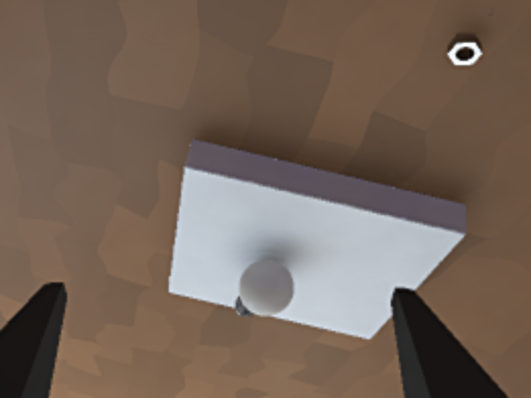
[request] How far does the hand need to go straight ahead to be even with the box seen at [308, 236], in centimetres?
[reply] About 18.0 cm
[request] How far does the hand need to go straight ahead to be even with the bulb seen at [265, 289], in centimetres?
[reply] About 16.0 cm
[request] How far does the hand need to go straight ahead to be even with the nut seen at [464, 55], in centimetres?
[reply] About 16.2 cm
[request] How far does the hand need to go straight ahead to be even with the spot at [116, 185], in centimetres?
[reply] About 22.7 cm
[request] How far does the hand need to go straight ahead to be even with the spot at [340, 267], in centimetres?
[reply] About 18.1 cm
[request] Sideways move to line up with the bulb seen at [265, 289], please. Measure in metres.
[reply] Right by 0.018 m
